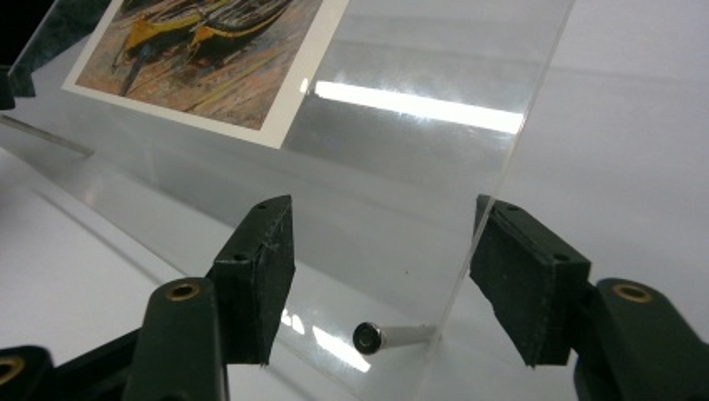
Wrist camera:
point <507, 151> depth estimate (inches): 8
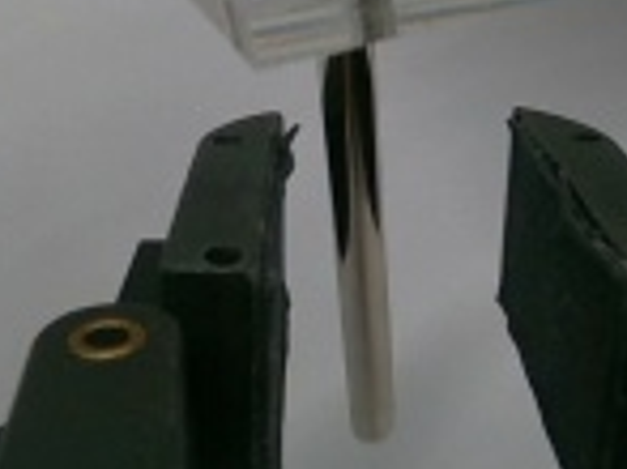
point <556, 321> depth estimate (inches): 4
